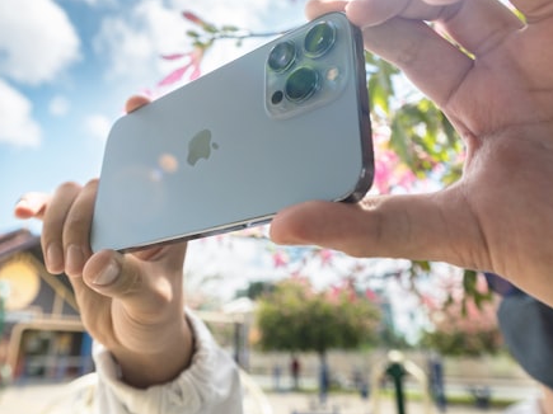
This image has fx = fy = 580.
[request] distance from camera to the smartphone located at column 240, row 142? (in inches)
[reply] Roughly 10.2 in
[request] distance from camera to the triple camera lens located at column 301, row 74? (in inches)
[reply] Roughly 9.6 in
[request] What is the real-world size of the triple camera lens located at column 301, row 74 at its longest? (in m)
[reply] Roughly 0.040 m
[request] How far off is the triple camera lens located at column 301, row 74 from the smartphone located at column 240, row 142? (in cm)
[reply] Roughly 4.1 cm
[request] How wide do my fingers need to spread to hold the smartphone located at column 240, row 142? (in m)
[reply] Roughly 0.068 m
